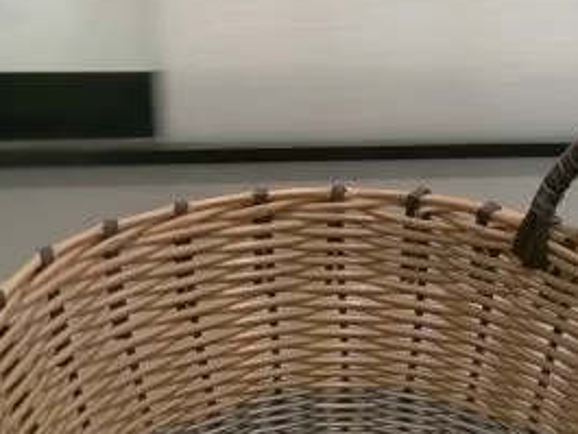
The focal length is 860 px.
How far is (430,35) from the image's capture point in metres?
0.591

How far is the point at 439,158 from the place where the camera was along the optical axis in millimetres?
644

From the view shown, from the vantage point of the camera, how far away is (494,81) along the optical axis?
642 millimetres

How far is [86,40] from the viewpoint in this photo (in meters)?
0.541

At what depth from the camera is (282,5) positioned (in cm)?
52.1

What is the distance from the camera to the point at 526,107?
2.207 ft

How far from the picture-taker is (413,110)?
1.997 ft
